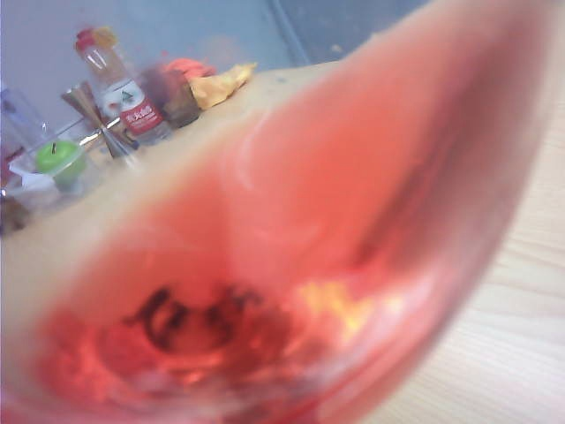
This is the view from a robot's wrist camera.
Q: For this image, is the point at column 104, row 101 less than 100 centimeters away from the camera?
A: Yes
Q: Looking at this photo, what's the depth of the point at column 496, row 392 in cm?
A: The depth is 21 centimeters.
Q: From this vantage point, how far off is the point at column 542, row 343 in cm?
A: 22 centimeters from the camera.
